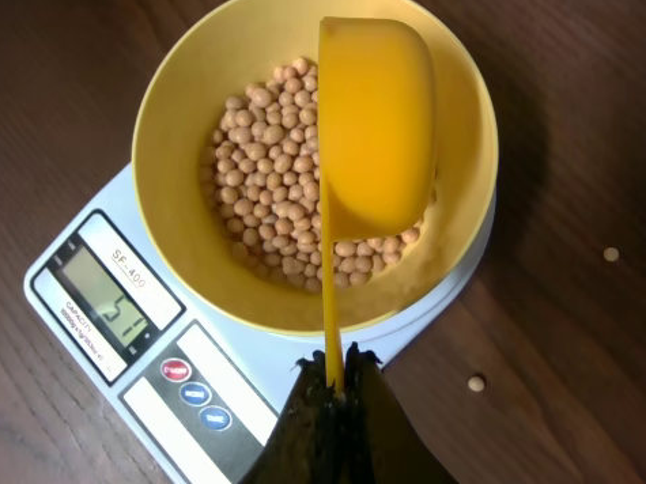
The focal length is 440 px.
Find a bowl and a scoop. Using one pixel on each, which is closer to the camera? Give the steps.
Bowl: at (256, 33), depth: about 15.9 cm
Scoop: at (377, 139), depth: about 10.5 cm
Depths: 10.5 < 15.9
Closer to the camera: scoop
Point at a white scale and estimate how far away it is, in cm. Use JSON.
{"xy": [192, 373], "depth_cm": 20.1}
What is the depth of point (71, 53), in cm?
24.5
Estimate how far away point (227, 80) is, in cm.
16.8
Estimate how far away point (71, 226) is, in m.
0.214
